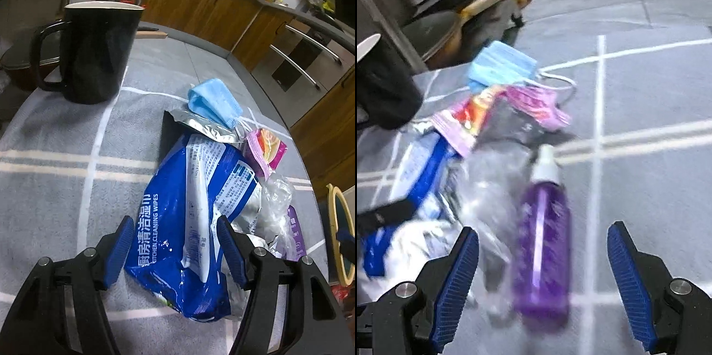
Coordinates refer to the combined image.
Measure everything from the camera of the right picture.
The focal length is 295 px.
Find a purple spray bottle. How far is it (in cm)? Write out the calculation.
Position in the image: (542, 240)
Endpoints: (517, 238), (571, 238)
Size in pixels = 571 - 517 = 54 px
Actual size ≈ 3.4 cm
Depth = focal length · actual size / size in pixels = 295 · 3.4 / 54 = 18.6 cm
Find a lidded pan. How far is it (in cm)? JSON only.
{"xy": [439, 32], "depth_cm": 55.9}
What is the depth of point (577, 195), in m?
0.22
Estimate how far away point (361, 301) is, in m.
0.22
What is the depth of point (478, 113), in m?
0.23
